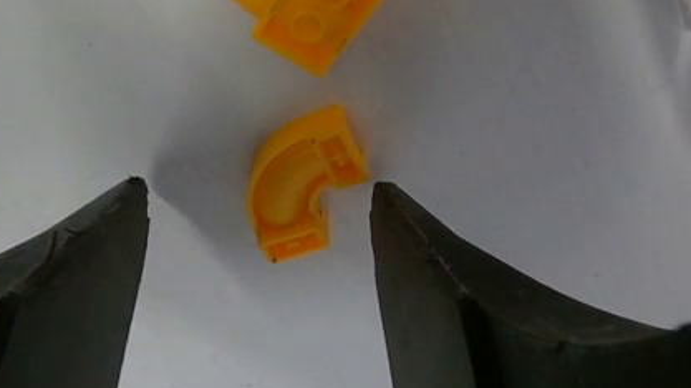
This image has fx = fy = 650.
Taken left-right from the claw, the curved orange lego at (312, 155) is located 12 mm to the right.
